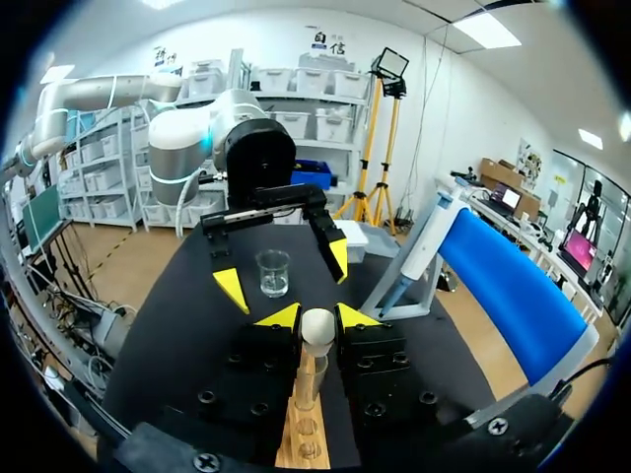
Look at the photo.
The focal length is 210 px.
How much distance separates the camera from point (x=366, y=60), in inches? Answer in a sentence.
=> The distance between the lens and point (x=366, y=60) is 66.0 inches.
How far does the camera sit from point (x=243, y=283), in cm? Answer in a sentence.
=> The z-distance from the camera to point (x=243, y=283) is 44.0 centimetres.
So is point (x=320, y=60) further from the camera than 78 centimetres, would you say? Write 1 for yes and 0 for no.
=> 1
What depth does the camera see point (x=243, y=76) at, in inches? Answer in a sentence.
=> In this image, the depth of point (x=243, y=76) is roughly 59.5 inches.
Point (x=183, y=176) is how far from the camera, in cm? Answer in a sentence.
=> Measured from the camera, point (x=183, y=176) is 27.9 centimetres away.
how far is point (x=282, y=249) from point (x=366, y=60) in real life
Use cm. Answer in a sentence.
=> Point (x=366, y=60) and point (x=282, y=249) sit about 230.3 centimetres from each other.
